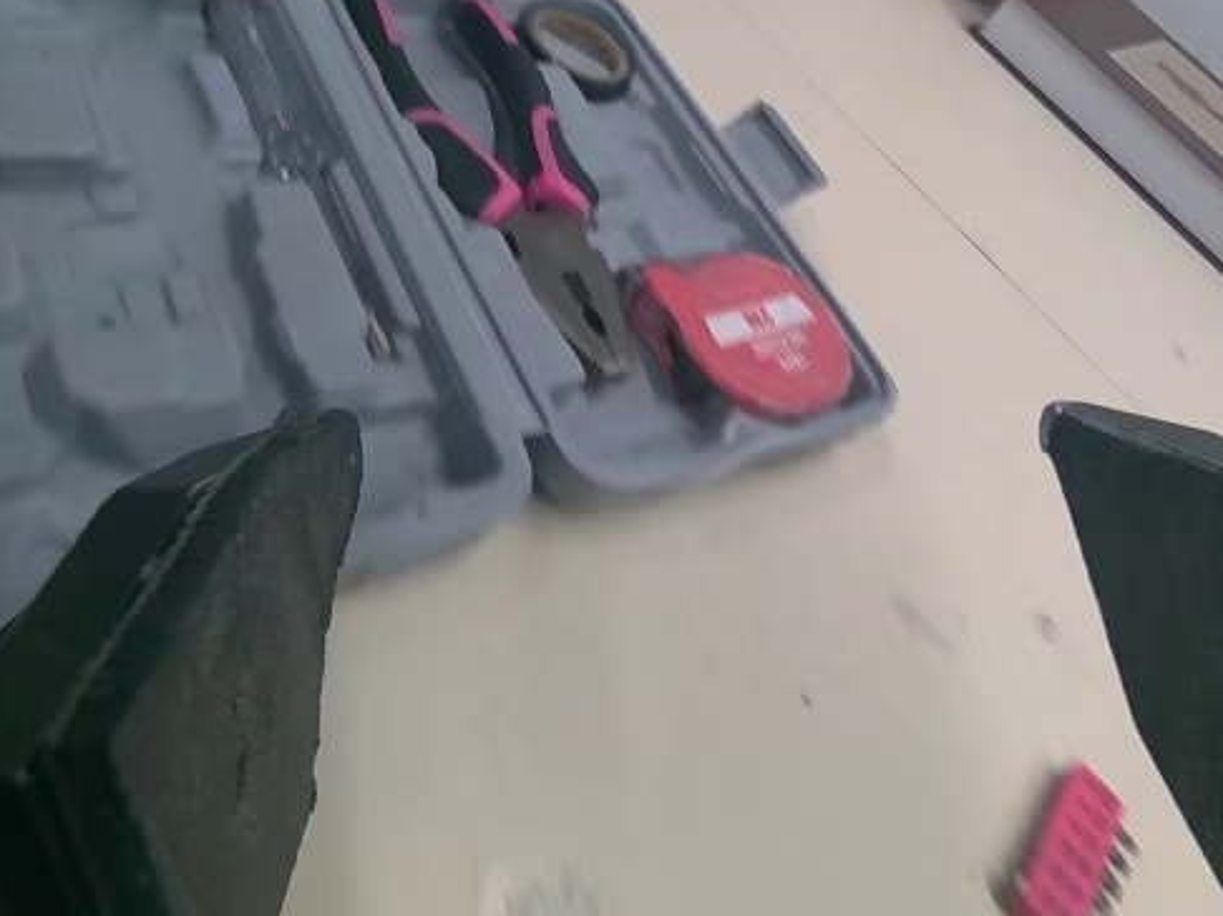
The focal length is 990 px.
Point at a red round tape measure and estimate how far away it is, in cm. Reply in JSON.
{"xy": [736, 325], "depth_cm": 27.4}
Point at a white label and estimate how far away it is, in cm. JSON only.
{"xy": [1156, 66], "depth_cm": 60.7}
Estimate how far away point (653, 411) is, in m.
0.261
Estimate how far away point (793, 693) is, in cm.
23.6
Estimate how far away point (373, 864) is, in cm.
17.3
